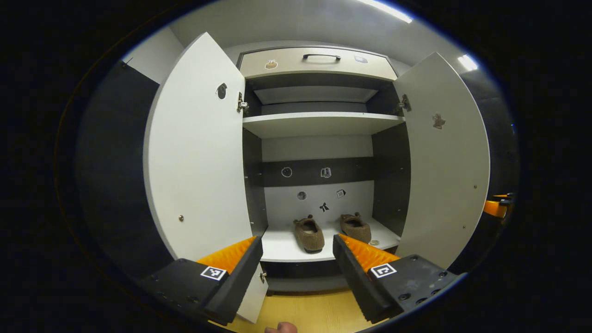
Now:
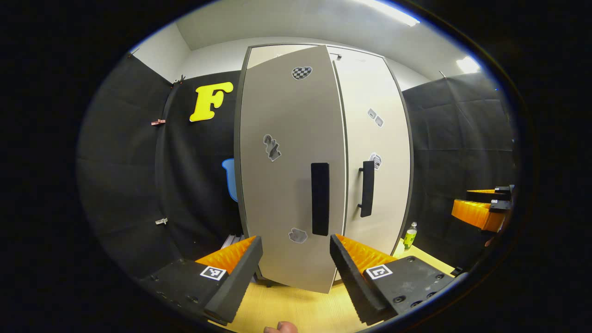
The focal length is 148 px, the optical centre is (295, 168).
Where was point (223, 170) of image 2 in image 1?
hidden
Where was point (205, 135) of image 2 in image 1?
hidden
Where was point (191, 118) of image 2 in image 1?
hidden
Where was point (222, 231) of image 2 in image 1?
hidden
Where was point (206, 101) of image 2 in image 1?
hidden
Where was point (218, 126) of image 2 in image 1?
hidden
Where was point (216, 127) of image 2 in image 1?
hidden
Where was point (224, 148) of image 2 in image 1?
hidden
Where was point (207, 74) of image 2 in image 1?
hidden
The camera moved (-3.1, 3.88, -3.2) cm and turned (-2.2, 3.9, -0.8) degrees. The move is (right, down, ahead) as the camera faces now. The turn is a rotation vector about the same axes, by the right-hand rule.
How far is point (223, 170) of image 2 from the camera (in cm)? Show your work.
Same point in image 1: hidden, so can't triangulate
Depth by eye ≈ 83.8 cm
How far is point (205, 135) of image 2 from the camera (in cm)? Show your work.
Same point in image 1: hidden, so can't triangulate
Depth by eye ≈ 79.4 cm
